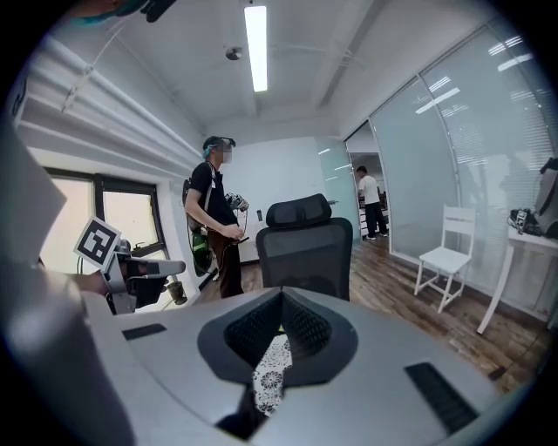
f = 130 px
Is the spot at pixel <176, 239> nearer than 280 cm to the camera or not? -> Yes.
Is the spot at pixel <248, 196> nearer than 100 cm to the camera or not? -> No.
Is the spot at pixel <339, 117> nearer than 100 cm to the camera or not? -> No.
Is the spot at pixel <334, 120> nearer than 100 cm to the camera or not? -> No.
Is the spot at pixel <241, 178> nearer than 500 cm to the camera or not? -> Yes.
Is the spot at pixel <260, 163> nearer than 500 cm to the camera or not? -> Yes.
